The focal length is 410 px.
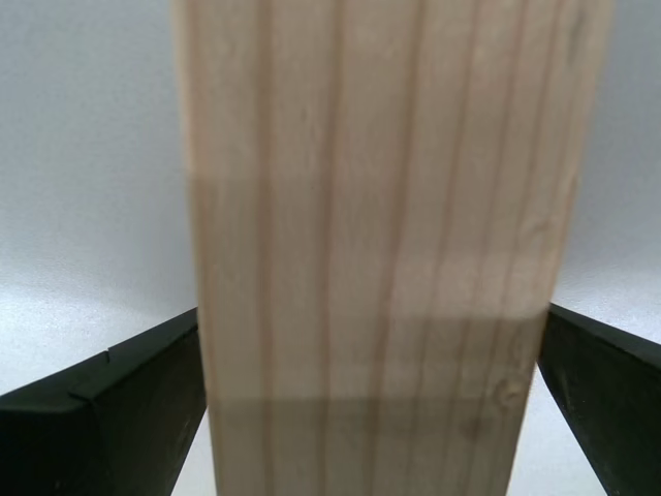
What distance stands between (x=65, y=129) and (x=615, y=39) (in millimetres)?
132

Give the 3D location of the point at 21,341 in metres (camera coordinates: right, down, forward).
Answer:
(-0.094, 0.026, 0.118)

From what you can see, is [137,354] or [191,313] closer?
[137,354]

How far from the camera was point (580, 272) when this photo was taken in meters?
0.11

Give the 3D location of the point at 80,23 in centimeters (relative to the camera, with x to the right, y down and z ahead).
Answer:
(-5.9, -5.2, 9.1)

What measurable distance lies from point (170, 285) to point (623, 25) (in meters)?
0.13

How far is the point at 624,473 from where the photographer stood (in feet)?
0.24

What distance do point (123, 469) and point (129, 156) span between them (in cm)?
7.1

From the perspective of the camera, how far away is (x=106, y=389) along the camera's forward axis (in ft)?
0.20

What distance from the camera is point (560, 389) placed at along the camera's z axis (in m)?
0.09

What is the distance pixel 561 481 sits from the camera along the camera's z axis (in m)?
0.14

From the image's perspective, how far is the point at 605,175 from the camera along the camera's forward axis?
0.10 metres

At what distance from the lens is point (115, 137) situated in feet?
0.33

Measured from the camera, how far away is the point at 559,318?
92 millimetres

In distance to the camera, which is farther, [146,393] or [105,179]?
[105,179]

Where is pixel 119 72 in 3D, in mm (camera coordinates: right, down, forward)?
(-52, -42, 94)

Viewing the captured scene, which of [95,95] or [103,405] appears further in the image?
[95,95]

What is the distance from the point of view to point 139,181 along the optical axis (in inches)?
4.04

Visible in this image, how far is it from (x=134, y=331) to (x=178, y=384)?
0.146ft
